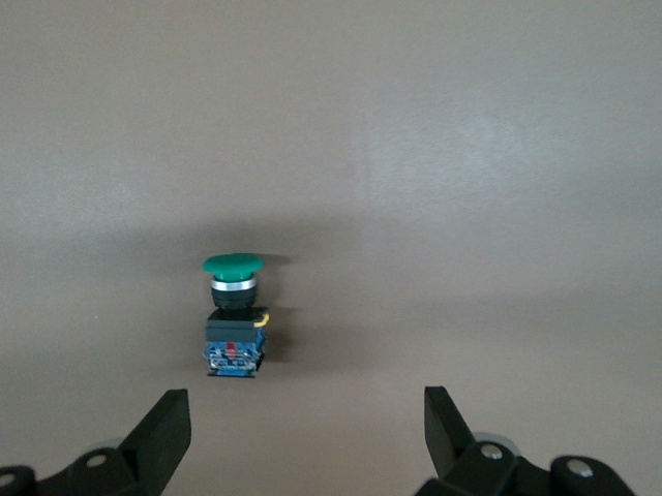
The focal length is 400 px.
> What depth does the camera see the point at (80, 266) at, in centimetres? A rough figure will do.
around 29 centimetres
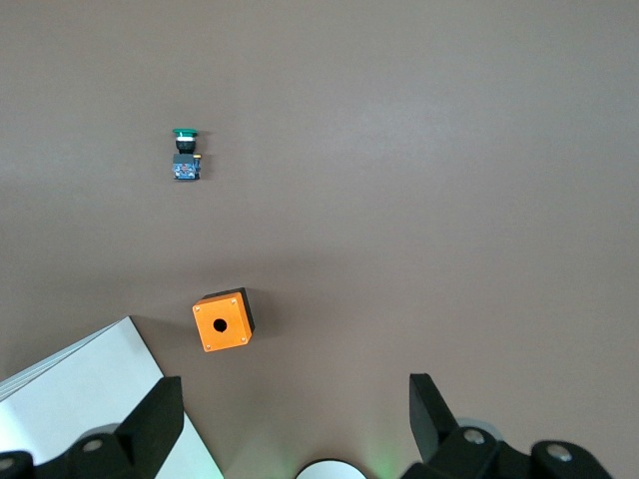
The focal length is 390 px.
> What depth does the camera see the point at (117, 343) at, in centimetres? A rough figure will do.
around 60 centimetres
